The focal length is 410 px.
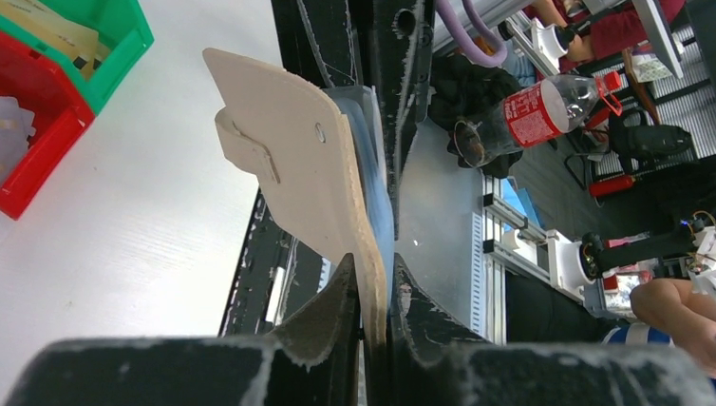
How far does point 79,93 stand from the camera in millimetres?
388

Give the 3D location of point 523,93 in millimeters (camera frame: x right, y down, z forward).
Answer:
(309, -203, 749)

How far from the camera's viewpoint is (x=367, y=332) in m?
0.112

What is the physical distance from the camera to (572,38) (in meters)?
1.375

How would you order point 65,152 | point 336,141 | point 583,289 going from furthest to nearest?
point 583,289 > point 65,152 > point 336,141

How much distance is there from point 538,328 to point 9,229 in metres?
0.911

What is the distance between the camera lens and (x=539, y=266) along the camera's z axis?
99.2cm

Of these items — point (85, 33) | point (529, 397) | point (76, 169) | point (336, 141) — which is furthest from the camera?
point (85, 33)

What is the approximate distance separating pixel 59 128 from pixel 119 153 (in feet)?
0.244

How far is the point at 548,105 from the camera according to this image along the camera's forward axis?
71.3 cm

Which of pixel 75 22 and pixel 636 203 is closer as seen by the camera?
pixel 75 22

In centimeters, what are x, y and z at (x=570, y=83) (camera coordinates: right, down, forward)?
(38.4, -21.6, 72.1)

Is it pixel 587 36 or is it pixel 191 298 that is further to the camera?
pixel 587 36

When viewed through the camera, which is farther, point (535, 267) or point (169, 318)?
point (535, 267)

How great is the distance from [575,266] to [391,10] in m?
0.996

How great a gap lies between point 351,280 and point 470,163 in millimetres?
786

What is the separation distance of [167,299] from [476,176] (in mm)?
693

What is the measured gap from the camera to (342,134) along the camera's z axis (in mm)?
113

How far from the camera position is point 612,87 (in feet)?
2.168

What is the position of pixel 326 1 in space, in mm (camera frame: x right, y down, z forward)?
(-12, -74, 153)

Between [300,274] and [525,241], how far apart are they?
2.143ft

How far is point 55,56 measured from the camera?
36.2 centimetres

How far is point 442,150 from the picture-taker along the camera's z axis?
86.1 cm
